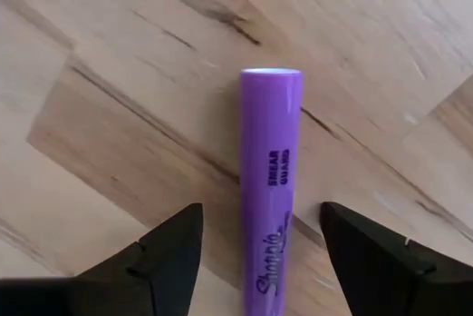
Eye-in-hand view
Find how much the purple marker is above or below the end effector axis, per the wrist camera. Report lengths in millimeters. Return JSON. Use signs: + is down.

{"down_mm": -15}

